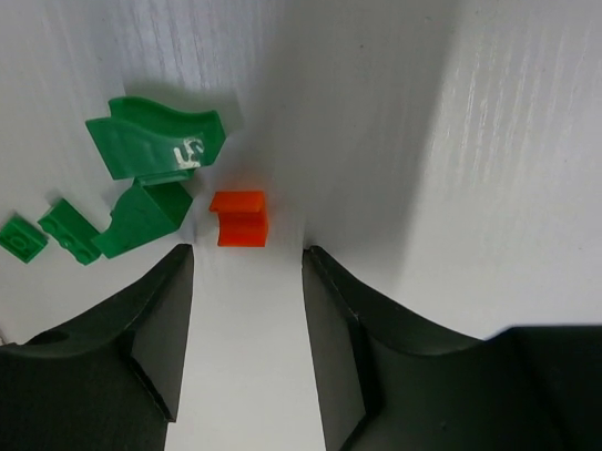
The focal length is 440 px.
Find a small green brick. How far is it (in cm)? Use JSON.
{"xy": [19, 237], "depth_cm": 16.5}
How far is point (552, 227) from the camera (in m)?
0.126
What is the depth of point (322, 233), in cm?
14.3
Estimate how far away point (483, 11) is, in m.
0.098
